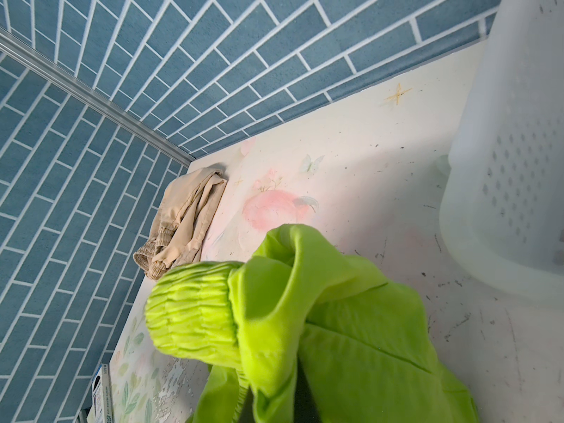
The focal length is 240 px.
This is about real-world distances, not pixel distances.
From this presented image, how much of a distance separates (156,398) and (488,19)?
0.72 m

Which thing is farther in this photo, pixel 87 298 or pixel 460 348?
pixel 87 298

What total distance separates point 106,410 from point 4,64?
0.76 meters

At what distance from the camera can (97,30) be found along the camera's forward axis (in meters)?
0.46

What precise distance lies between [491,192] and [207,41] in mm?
459

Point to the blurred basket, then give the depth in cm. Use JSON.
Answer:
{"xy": [535, 183], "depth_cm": 17.6}

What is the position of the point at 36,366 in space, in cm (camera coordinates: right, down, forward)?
(-59.1, 34.8, 54.2)

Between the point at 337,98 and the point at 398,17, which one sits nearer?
the point at 398,17

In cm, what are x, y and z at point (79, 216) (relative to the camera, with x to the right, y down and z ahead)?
(-53.8, 1.4, 61.4)

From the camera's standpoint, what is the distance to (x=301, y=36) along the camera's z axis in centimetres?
37.1

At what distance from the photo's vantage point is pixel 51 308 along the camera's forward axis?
56.8cm

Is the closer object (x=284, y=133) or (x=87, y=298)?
(x=284, y=133)

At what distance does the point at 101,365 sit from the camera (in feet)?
1.91

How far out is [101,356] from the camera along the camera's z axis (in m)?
0.63

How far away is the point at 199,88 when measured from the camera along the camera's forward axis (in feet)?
1.73

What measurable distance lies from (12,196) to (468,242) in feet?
2.71

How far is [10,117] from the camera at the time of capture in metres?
0.54

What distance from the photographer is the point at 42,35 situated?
50.7 centimetres
